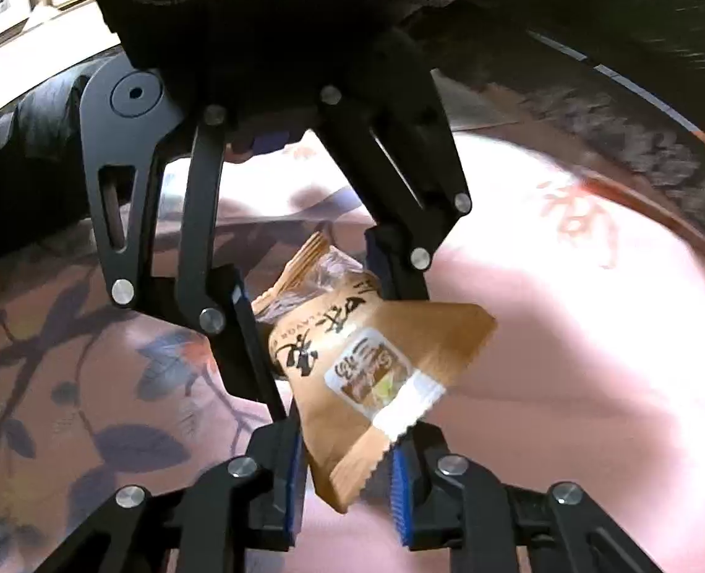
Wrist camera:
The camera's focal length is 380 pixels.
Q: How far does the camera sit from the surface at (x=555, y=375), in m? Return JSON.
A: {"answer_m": 0.182}
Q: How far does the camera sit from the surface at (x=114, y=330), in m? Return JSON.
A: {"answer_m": 0.206}
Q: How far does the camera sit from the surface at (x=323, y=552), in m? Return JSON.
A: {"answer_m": 0.129}
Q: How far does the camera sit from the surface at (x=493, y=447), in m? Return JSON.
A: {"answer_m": 0.158}
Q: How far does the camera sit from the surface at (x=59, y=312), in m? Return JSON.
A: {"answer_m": 0.210}
